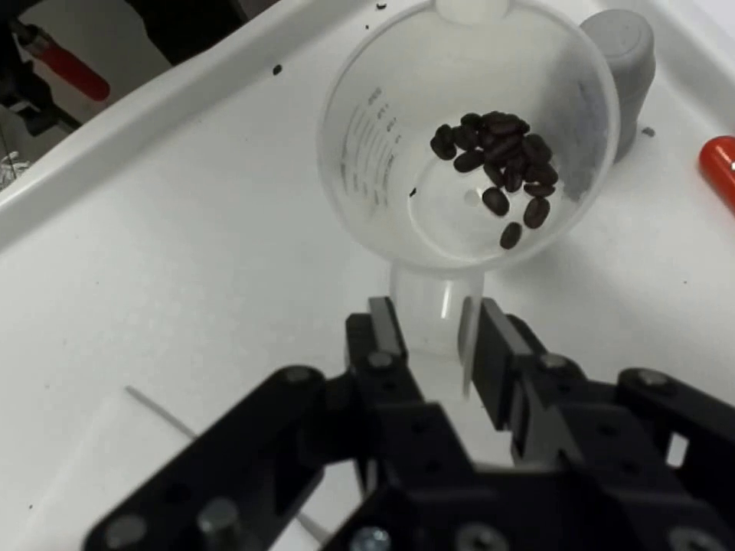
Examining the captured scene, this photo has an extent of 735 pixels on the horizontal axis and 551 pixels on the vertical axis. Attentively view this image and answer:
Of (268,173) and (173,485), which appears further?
(268,173)

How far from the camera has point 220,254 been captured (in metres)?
0.31

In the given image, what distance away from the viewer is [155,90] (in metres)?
0.32

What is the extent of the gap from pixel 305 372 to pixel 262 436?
22 mm

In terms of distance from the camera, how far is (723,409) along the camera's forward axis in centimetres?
11.8

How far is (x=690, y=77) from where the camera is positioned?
0.28 m

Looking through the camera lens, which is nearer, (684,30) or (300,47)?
(684,30)

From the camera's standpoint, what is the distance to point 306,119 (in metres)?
0.32

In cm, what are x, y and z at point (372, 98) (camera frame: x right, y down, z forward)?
(0.1, -5.3, 16.8)

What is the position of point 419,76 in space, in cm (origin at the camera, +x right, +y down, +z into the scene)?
(1.5, -6.0, 17.1)

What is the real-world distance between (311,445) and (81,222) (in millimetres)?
283

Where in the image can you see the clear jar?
(426, 89)

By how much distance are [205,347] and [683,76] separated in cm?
27.3

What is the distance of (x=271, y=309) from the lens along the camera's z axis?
0.30m

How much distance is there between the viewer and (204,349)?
0.30 m

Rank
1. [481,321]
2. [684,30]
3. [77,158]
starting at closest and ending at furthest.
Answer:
[481,321], [684,30], [77,158]

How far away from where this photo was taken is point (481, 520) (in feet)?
0.25

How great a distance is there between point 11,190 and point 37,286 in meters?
0.06
